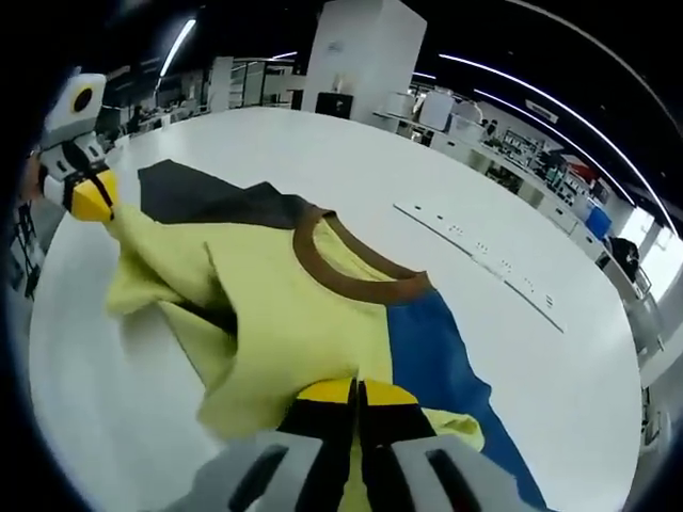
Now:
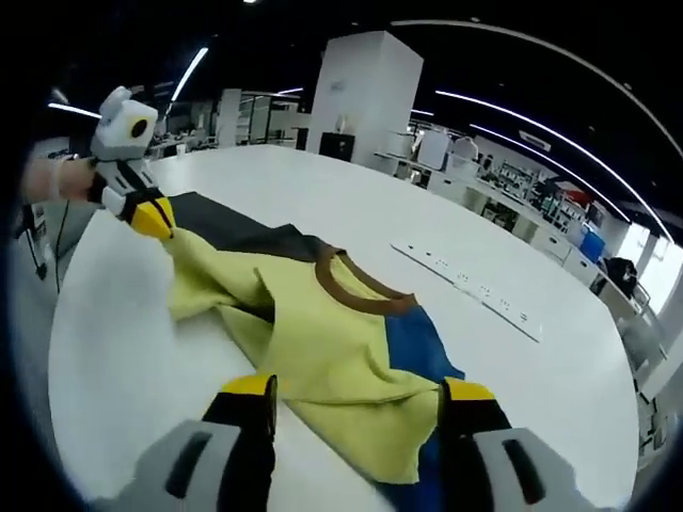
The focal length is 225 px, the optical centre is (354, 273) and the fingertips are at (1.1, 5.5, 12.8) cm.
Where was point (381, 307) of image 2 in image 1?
[382, 292]
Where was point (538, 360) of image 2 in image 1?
[563, 355]
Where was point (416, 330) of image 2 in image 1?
[430, 324]
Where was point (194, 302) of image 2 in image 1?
[130, 298]
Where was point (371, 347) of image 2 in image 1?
[367, 352]
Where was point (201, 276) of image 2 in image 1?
[140, 264]
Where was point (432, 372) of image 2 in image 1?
[449, 389]
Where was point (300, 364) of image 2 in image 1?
[267, 388]
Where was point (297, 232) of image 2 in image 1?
[274, 191]
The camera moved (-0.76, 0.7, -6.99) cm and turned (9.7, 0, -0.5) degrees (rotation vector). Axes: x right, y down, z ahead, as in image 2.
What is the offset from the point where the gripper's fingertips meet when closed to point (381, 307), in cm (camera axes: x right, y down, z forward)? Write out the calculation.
Same point in image 1: (382, 292)
Lens distortion: small
Without the rotation = (382, 292) rotated by (-9.7, 0, 0.5) degrees = (382, 332)
Shift in y = 332 - 307 = 25 px
Pixels from centre = 332 - 273 = 59 px
Depth = (focal length * move down - pixels from centre * move ahead) / shift = (225 * 0.7 - 59 * (-6.99)) / 25 = (157.5 - (-412.41)) / 25 = 569.91 / 25 = 22.8 cm
Right of the camera = (x - centre x) * depth / focal length = (381 - 354) * 22.8 / 225 = 2.7 cm
Down from the camera = (y - centre y) * depth / focal length = (307 - 273) * 22.8 / 225 = 3.4 cm
Offset = (right, down, depth) - fingertips = (2.7, 3.4, 22.8) - (1.1, 5.5, 12.8) = (1.6, -2.1, 10.0) cm
Would closing now pinch that exact spot? no
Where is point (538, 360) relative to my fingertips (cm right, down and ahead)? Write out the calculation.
Same point in image 1: (563, 355)
Lens distortion: too large to triangulate
Estimated depth ~ 21.2 cm
Right of the camera ~ 24.8 cm
Down from the camera ~ 11.6 cm
Offset = (right, down, depth) - fingertips = (24.8, 11.6, 21.2) - (1.1, 5.5, 12.8) = (23.7, 6.1, 8.4) cm
Would closing now pinch that exact spot? no
